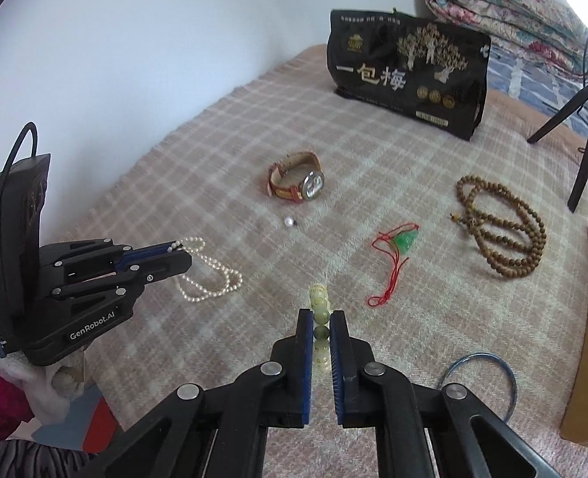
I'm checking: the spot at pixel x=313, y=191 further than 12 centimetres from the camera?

Yep.

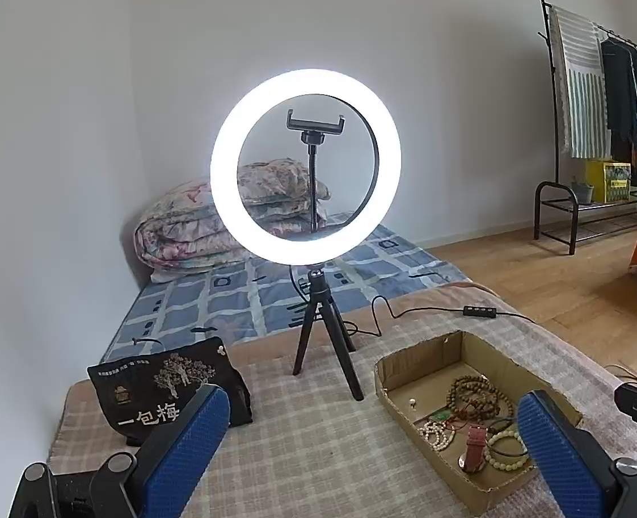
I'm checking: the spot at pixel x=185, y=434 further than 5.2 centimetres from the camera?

Yep.

